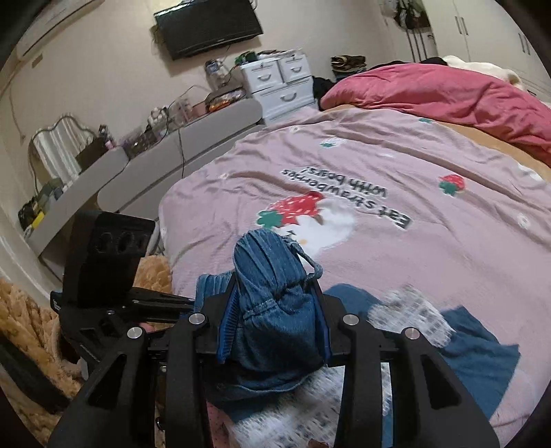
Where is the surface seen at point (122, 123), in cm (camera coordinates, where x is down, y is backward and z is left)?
(-72.5, -106.4, 105.5)

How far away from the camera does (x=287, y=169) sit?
43.6 centimetres

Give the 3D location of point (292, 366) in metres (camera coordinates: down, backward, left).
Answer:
(0.080, -0.102, -0.011)

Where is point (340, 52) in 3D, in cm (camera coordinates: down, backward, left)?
(-195.0, -166.9, -74.5)

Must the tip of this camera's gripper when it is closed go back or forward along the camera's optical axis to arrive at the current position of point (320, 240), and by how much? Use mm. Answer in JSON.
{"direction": "forward", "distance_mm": 152}

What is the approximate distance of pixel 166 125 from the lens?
3.915 ft

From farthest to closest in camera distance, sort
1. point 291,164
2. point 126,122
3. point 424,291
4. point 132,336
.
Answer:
point 126,122 > point 291,164 > point 424,291 > point 132,336

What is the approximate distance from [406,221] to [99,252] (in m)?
0.337

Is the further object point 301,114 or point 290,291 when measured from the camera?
point 301,114

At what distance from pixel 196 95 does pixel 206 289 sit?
1.587m

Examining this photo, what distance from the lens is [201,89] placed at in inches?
49.19

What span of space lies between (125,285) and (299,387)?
180 millimetres

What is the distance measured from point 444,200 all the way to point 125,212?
4.535ft

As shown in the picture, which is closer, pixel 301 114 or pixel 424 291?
pixel 424 291

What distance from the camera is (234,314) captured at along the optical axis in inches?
3.85

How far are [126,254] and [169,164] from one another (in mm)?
1122

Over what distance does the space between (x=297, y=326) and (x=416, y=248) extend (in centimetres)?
20.5

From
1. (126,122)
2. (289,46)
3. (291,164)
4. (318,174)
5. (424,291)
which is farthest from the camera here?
(289,46)

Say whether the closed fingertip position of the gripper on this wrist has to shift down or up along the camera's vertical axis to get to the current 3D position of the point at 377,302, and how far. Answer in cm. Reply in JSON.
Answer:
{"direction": "down", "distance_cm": 2.8}

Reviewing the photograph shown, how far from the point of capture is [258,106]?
3.992ft

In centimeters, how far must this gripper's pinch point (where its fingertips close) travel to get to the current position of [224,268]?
18.6

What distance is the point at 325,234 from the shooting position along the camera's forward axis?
288mm

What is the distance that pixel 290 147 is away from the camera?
0.506 meters

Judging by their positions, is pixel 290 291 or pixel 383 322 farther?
pixel 383 322

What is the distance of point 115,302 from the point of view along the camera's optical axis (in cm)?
14.1

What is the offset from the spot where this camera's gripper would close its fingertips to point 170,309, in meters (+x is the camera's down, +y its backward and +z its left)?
(0.040, -0.040, 0.097)

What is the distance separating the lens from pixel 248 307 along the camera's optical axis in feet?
0.340
